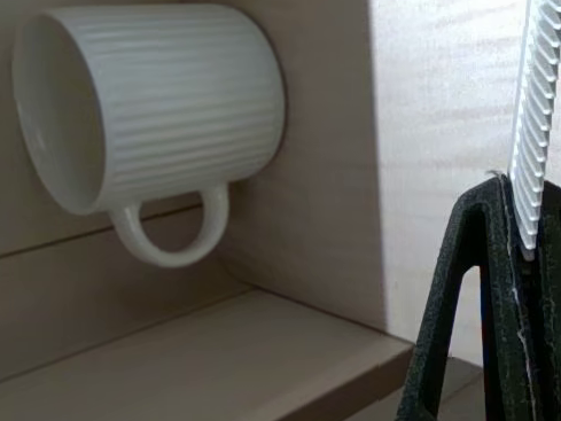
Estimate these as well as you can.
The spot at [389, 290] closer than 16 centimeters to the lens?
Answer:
No.
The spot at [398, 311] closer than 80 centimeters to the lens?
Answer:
Yes.
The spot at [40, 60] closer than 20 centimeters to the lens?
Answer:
No.
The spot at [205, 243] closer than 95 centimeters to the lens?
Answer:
Yes.
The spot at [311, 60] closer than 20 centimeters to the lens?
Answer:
No.
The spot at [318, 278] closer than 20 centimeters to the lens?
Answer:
No.
